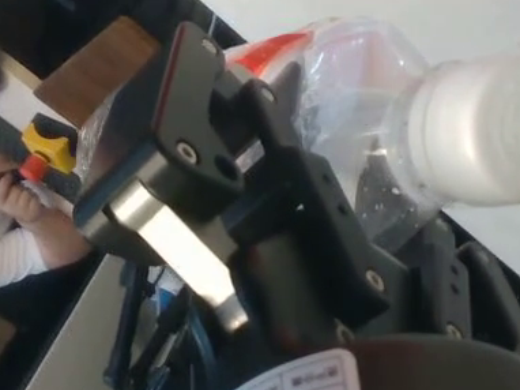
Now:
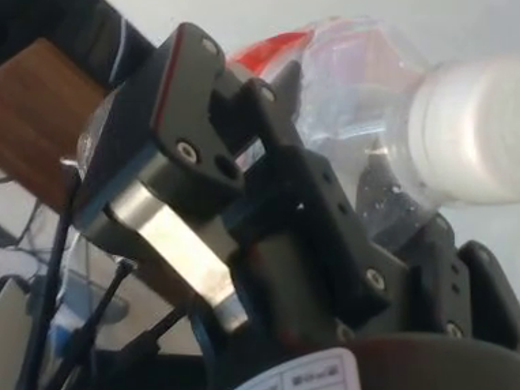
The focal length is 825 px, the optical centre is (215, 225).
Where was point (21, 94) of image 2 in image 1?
[107, 71]
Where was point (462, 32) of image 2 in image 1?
out of view
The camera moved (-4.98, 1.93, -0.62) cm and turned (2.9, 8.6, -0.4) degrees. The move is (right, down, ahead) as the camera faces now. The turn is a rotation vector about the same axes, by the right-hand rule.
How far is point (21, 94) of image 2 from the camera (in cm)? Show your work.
Match in image 1: (107, 71)
Lens distortion: small
Corrected for the turn = (107, 71) rotated by (-2.9, -8.6, 0.4) degrees = (-20, 109)
Disparity in x = -20 - 21 = -41 px
Pixels from centre = -20 - 215 = -235 px
Depth = (focal length * move right - pixels from centre * move ahead) / disparity = (825 * (-4.98) - (-235) * (-0.62)) / (-41) = (-4108.5 - 145.7) / (-41) = -4254.2 / (-41) = 103.8 cm
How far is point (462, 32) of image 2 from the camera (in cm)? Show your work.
Match in image 1: out of view, so can't triangulate
Estimated depth ~ 59.3 cm
